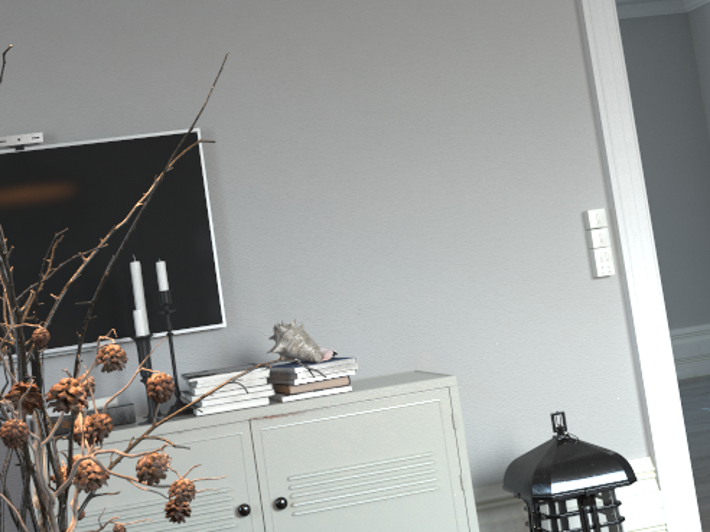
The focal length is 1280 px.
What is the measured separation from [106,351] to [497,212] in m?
2.96

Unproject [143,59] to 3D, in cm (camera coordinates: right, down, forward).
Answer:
(-65, -63, 387)

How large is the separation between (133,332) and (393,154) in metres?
0.98

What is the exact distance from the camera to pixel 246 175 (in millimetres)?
3929

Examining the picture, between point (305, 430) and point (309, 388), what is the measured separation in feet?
0.42

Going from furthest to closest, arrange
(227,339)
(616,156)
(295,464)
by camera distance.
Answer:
(616,156)
(227,339)
(295,464)

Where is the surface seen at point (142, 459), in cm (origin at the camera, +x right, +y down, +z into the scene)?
(-22, 20, 135)

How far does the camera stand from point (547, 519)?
11.8ft

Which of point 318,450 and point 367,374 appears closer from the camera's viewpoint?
point 318,450

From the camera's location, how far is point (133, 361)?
12.6ft

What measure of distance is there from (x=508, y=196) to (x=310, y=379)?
3.40 feet

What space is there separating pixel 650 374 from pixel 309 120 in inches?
53.7

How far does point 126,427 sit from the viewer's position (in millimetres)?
3375

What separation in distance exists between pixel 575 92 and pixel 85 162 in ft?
5.26

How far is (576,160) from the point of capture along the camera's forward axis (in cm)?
419

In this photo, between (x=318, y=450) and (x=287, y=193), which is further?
(x=287, y=193)

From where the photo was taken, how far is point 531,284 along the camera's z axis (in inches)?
163

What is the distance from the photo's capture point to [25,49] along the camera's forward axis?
3786 millimetres

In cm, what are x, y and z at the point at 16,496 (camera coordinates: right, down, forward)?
(-98, 66, 374)

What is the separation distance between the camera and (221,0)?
12.9 ft

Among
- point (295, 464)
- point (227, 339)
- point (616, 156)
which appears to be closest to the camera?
point (295, 464)

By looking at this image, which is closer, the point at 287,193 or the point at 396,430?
the point at 396,430

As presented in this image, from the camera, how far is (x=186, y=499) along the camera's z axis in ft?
4.08
